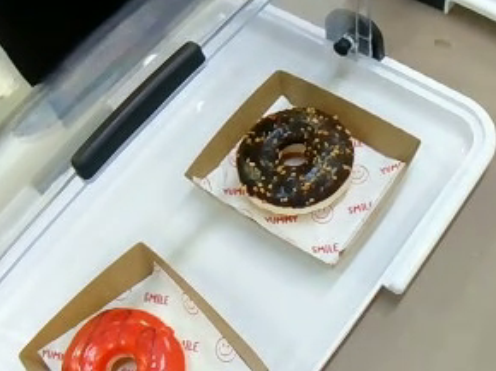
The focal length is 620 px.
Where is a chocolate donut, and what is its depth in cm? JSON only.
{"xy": [308, 134], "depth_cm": 49.2}
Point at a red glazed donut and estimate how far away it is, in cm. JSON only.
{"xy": [118, 334], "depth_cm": 42.1}
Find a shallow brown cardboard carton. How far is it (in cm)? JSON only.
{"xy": [134, 265], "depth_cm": 45.5}
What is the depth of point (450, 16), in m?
0.59
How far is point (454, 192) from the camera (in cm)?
46.8
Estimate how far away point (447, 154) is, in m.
0.50
